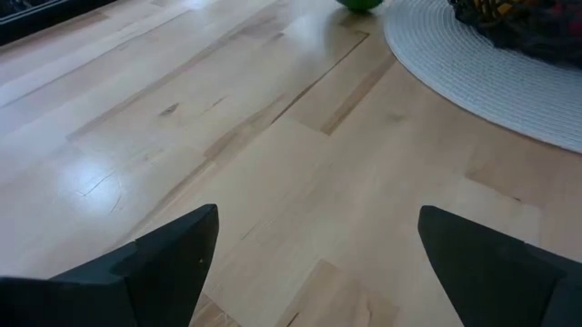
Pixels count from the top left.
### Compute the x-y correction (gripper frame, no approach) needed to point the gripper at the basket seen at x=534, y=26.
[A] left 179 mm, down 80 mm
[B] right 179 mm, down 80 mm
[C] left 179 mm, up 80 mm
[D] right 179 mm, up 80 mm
[D]

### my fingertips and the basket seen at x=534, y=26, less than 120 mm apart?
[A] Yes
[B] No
[B]

